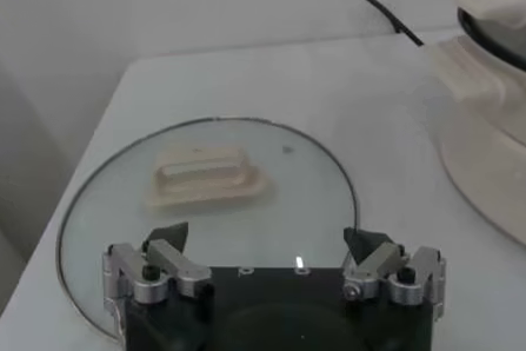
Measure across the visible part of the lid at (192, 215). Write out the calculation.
Actual size ~ 28.6 cm
Edge pixels: (56, 256), (342, 170)
Apparent size = sqrt((342 - 56)**2 + (256 - 170)**2) = 299 px
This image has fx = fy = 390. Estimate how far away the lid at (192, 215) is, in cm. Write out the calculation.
Depth = focal length * actual size / apparent size = 390 * 28.6 / 299 = 37.3 cm
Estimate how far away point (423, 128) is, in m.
0.447
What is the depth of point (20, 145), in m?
0.754
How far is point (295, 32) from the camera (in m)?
0.633
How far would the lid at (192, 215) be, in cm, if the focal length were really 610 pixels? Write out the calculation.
Depth = focal length * actual size / apparent size = 610 * 28.6 / 299 = 58.3 cm
